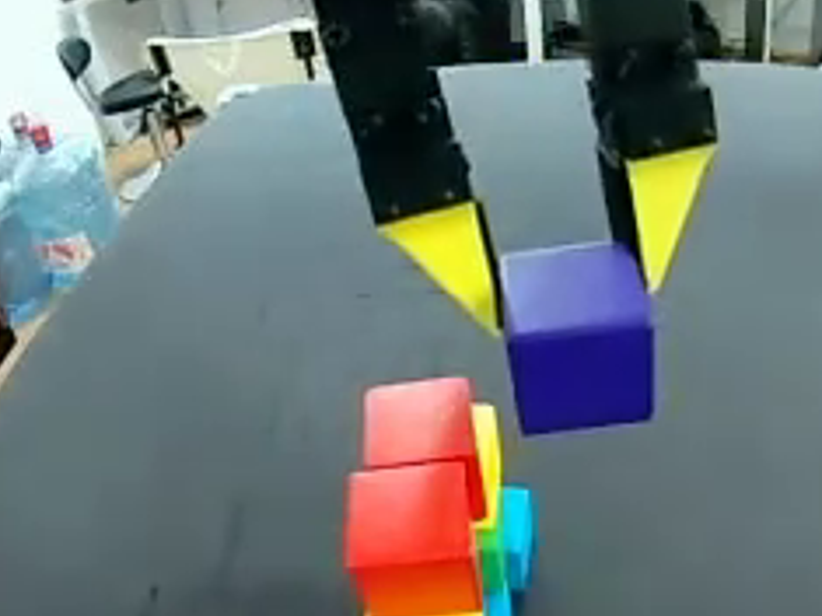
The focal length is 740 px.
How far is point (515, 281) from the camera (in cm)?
15.9
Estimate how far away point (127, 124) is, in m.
2.52
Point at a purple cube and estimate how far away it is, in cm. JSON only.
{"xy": [578, 302], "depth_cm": 15.0}
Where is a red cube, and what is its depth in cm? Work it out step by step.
Location: (407, 544)
Edges: (343, 549), (468, 535)
Size in the image = √((468 - 343)² + (549 - 535)²) = 126 px
True size ≈ 3.1 cm
Depth = focal length × true size / size in the image = 740 × 3.1 / 126 = 18.2 cm
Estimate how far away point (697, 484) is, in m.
0.32
